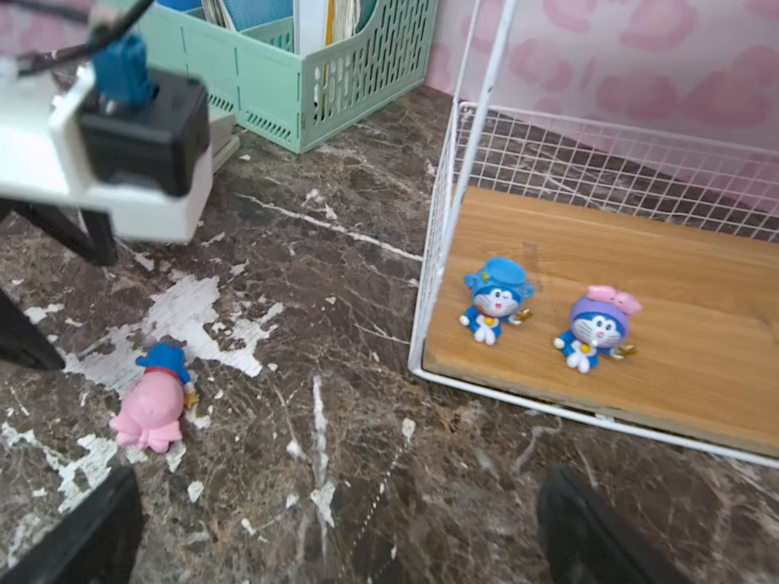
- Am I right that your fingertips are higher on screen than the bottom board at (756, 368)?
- nope
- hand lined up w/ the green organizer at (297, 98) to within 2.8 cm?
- nope
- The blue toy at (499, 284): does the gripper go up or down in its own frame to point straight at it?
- down
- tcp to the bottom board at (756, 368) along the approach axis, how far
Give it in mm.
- 151 mm
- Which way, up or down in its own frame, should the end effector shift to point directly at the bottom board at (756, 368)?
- down
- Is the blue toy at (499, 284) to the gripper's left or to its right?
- right
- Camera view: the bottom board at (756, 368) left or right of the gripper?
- right
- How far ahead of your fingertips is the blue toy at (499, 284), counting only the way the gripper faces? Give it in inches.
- 6.0 in
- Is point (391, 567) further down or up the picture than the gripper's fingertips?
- down
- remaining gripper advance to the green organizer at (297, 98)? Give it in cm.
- 35.8 cm
